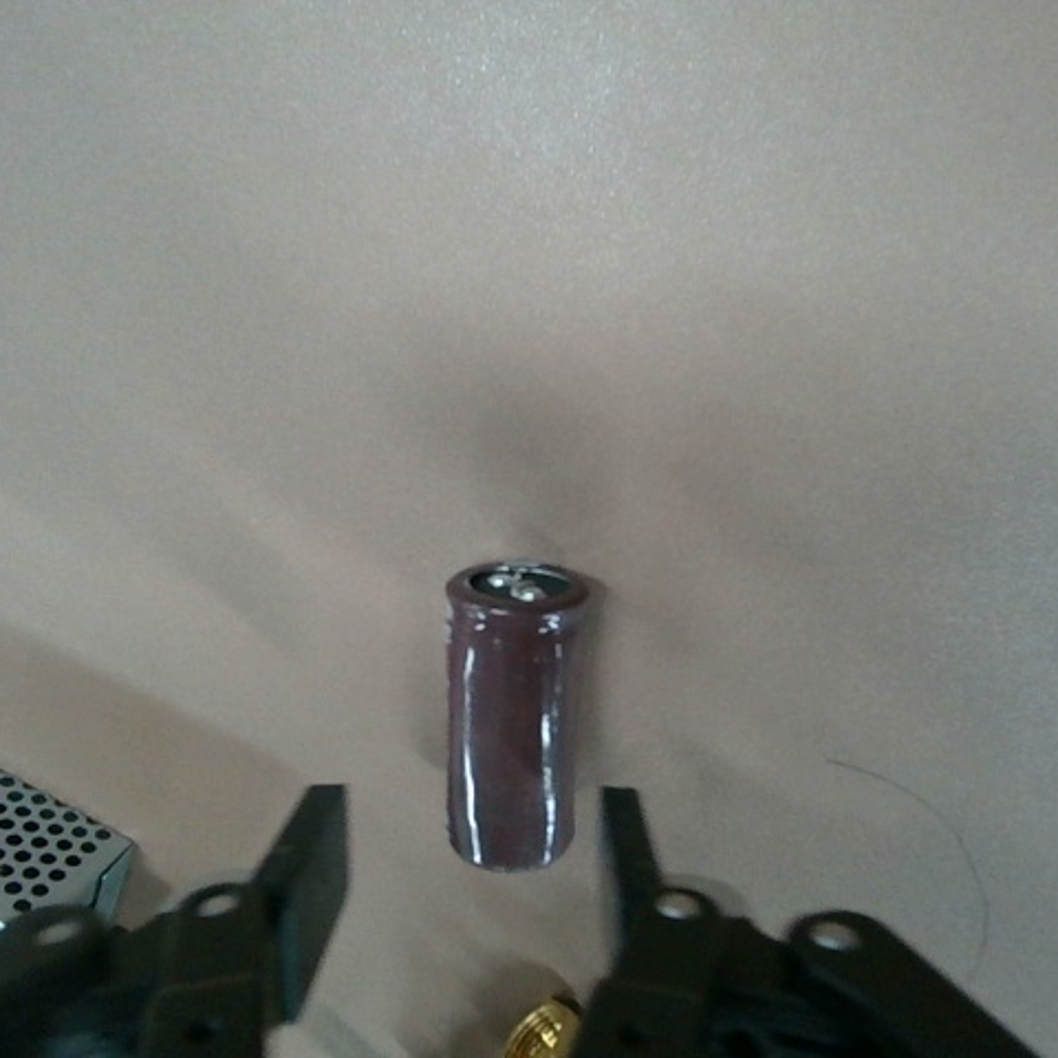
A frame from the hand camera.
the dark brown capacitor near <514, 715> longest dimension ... 2.5 in
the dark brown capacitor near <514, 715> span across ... 1.0 in
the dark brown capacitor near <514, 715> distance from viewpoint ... 6.7 in
